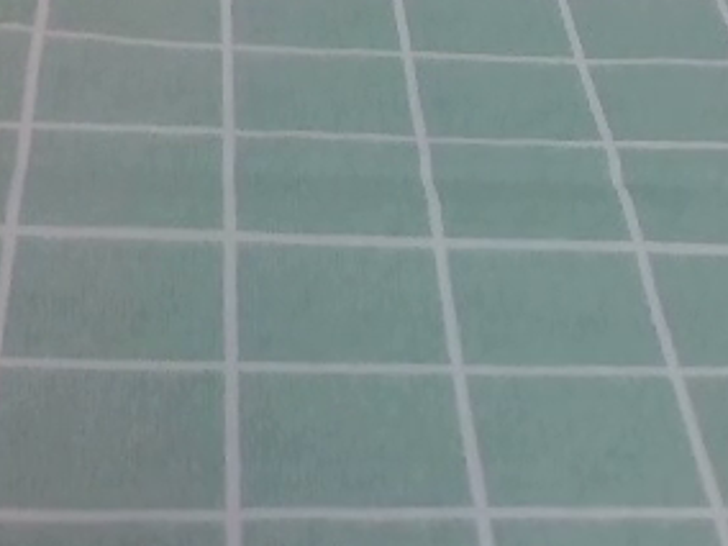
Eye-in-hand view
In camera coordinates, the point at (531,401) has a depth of 32 cm.
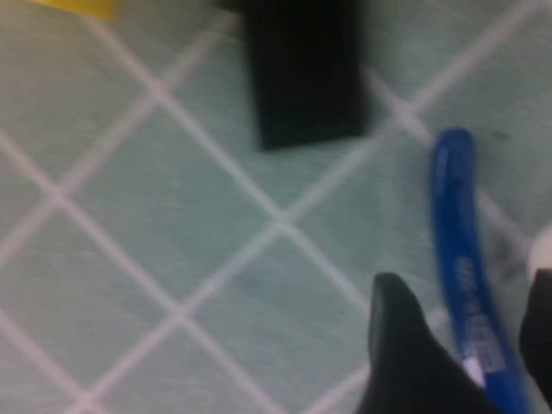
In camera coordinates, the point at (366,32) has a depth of 14 cm.
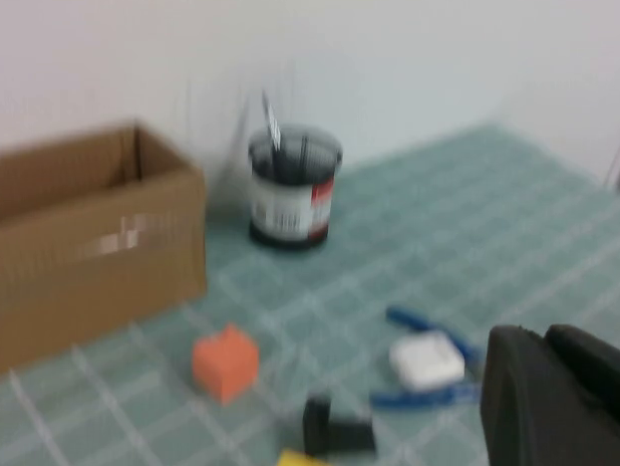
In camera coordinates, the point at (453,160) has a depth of 73 cm.
